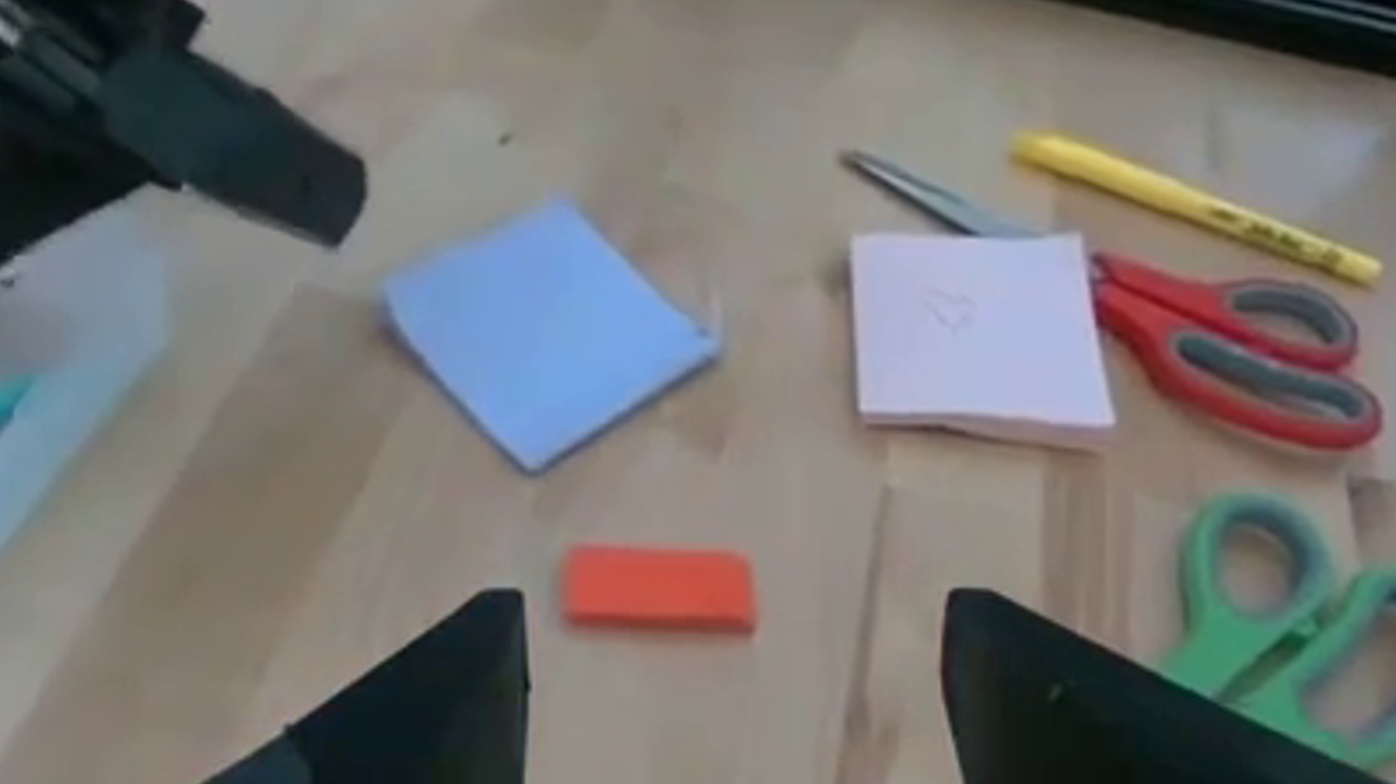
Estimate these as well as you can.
- I'd like to know the width of the pink notepad at x=974, y=309. Answer in m. Round it.
- 0.08 m
- If I'm looking through this camera, how far away is the green scissors at x=1317, y=628 (m)? Round it.
- 0.30 m
- Out of the orange eraser at x=656, y=589 and the blue notepad at x=547, y=334, which is closer in?
- the orange eraser
